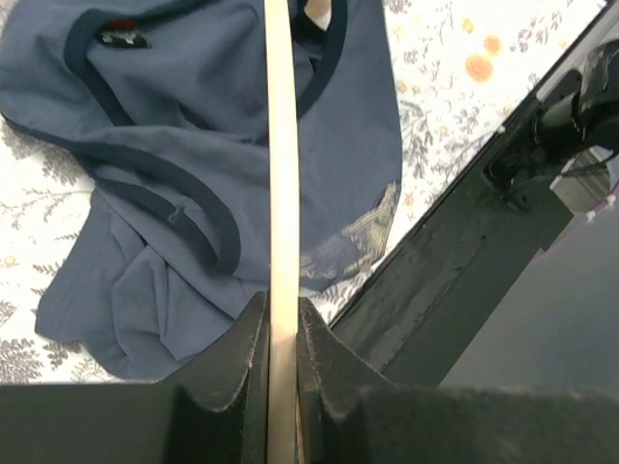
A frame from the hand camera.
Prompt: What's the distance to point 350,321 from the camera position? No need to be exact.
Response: 18 inches

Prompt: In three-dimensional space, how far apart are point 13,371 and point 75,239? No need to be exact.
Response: 5 inches

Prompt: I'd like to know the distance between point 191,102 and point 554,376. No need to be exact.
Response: 18 inches

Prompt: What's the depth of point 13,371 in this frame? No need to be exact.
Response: 14 inches

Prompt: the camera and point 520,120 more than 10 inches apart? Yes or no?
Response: yes

